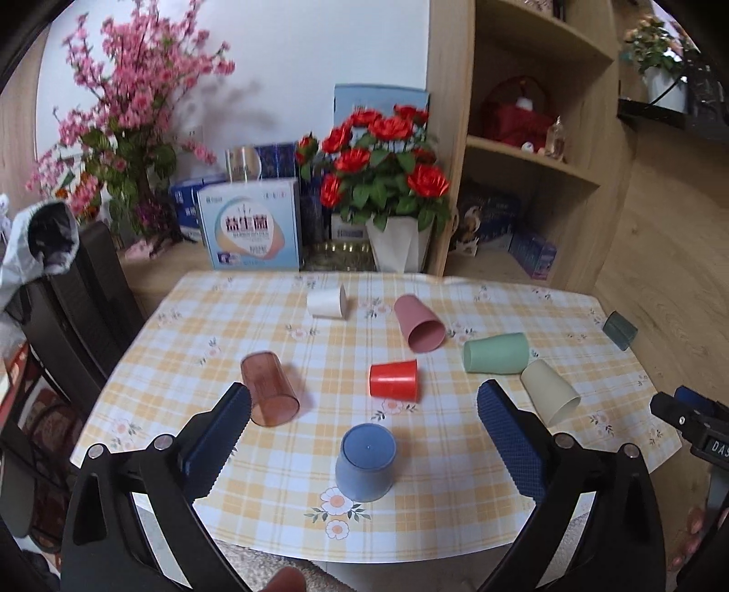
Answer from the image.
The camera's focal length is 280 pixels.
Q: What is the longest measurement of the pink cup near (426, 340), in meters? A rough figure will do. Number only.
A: 0.12
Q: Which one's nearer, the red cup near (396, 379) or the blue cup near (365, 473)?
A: blue cup
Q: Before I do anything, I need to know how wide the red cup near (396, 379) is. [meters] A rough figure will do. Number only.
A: 0.07
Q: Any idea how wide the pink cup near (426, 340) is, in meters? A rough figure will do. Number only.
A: 0.06
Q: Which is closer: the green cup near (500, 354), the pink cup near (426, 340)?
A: green cup
